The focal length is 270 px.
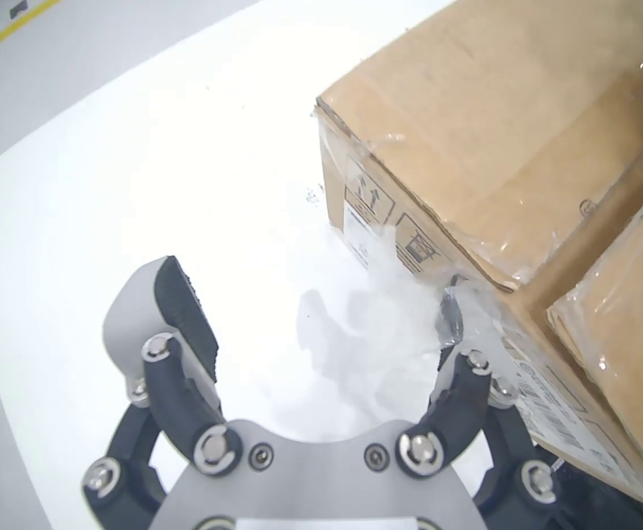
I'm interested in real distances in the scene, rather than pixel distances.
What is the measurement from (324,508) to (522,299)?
102 mm

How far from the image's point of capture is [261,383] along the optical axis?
0.254 metres

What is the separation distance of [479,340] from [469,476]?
224 mm

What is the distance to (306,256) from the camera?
10.88 inches

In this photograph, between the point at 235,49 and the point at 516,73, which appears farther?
the point at 235,49

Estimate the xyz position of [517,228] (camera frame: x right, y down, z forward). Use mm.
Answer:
(78, -14, 106)

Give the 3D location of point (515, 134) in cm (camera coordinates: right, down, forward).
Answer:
(8.2, -5.5, 11.1)

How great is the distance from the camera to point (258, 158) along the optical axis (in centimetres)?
30.3

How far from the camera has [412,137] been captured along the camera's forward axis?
0.116 m

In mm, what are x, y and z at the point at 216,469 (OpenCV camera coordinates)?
(-22, 42, 54)

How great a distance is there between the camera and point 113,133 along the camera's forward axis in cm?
32.1

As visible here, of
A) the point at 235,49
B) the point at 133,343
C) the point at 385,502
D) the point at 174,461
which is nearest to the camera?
the point at 385,502

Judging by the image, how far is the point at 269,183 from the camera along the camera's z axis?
296 mm

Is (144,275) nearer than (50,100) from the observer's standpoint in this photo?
Yes

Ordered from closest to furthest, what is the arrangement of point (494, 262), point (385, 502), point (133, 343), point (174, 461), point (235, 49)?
point (385, 502), point (133, 343), point (494, 262), point (174, 461), point (235, 49)

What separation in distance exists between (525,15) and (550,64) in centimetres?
3.3

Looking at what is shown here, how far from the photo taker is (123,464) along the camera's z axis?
0.210 ft

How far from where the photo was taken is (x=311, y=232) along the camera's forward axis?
28.1 cm

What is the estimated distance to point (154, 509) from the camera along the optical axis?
0.061 meters

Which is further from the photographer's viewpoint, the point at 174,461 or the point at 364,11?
the point at 364,11

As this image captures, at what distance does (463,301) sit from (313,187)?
0.219m

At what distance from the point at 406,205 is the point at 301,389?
20.2 cm

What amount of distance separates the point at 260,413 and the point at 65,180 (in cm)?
35.9
